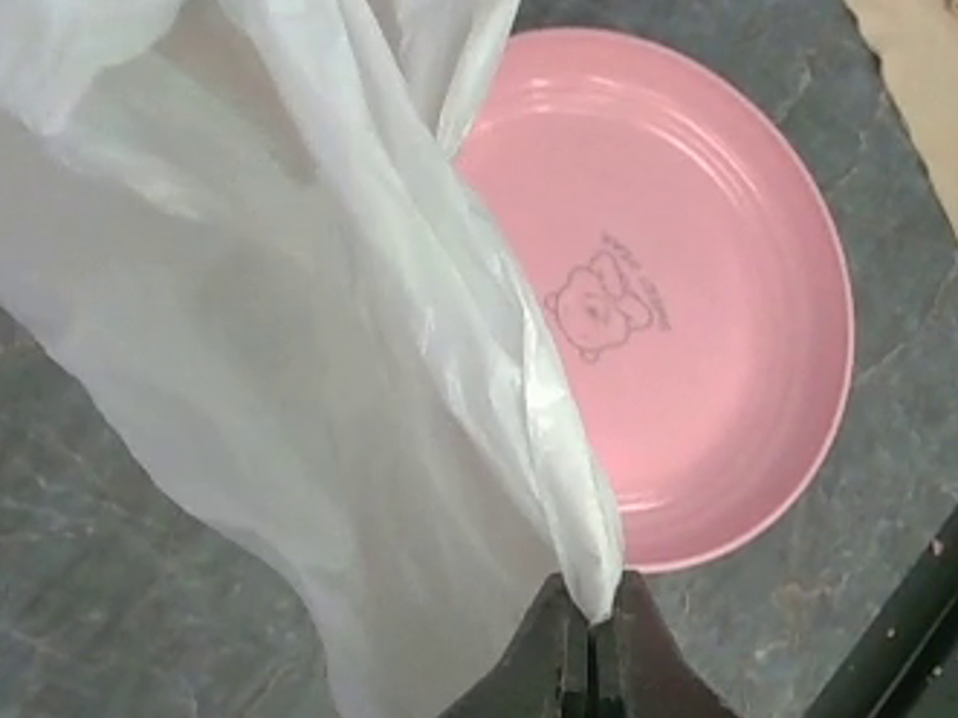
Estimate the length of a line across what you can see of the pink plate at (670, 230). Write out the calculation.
Physical size: about 19.3 cm
Edges: (575, 30), (782, 512)
Size in pixels = sqrt((782 - 575)^2 + (512 - 30)^2) = 525 px
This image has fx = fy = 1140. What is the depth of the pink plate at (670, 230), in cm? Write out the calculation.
Distance from the camera = focal length * physical size / size in pixels = 1140 * 19.3 / 525 = 41.9 cm
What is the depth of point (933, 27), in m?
0.52
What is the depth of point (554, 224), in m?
0.42
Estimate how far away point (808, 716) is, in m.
0.46
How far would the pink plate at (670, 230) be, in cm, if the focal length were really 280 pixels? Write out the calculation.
Distance from the camera = focal length * physical size / size in pixels = 280 * 19.3 / 525 = 10.3 cm
